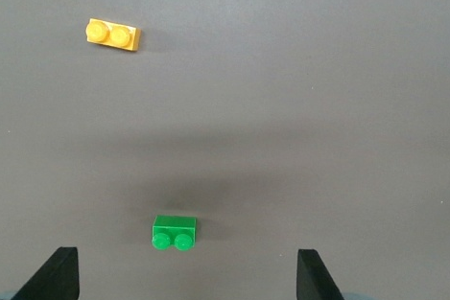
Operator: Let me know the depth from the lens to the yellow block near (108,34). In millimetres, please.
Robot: The depth is 489 millimetres.
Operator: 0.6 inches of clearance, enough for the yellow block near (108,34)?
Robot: no
